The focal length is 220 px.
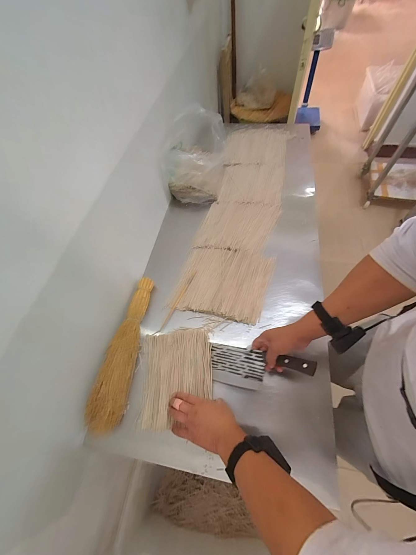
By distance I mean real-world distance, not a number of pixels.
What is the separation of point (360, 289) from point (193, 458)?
1.734ft

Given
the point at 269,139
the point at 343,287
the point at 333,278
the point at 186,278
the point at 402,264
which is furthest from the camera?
the point at 333,278

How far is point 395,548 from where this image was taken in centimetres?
18.5

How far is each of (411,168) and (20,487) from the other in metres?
2.91

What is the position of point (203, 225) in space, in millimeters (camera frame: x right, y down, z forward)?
(-17, -209, 888)

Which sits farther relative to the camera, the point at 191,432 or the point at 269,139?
the point at 269,139

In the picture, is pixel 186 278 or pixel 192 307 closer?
pixel 192 307

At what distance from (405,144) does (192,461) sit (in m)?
2.36

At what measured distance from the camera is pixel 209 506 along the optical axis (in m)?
1.01

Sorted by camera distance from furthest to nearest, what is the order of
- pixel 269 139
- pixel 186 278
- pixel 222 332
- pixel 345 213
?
pixel 345 213 > pixel 269 139 > pixel 186 278 > pixel 222 332

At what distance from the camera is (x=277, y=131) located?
1.13 m

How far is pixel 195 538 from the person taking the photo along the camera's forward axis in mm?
907

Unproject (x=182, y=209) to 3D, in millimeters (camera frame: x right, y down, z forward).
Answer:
(-111, -299, 967)

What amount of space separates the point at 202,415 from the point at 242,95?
83.95 inches

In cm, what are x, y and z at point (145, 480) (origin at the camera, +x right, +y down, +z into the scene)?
(-27.7, 89.5, 97.0)

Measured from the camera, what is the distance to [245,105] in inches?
67.55

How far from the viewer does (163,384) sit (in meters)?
0.57

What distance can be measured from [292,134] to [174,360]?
122.7 centimetres

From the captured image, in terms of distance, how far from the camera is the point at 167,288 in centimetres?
77.6

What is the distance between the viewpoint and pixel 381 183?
1.77 m

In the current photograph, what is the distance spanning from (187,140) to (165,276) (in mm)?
672

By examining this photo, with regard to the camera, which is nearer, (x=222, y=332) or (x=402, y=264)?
(x=402, y=264)

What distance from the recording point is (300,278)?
72.6 cm
